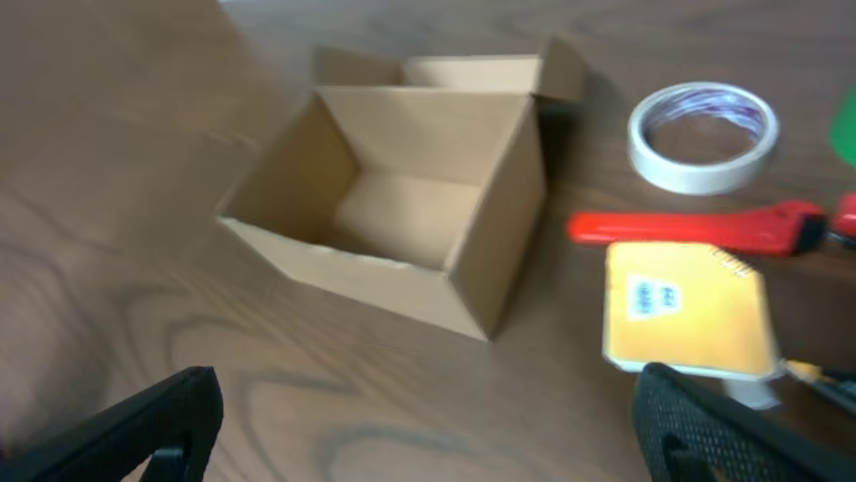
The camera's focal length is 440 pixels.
[request] If the green tape roll near (843, 135) were slid straight up to the top edge of the photo, would it still be in the left half?
[reply] No.
[request] Would nudging the white tape roll near (714, 99) rightward in the camera's view give it more room from the green tape roll near (843, 135)?
[reply] No.
[request] Holding the gripper still, which way must the white tape roll near (714, 99) be shifted, right or left as the camera sees it, to end up at the gripper?
[reply] Left.
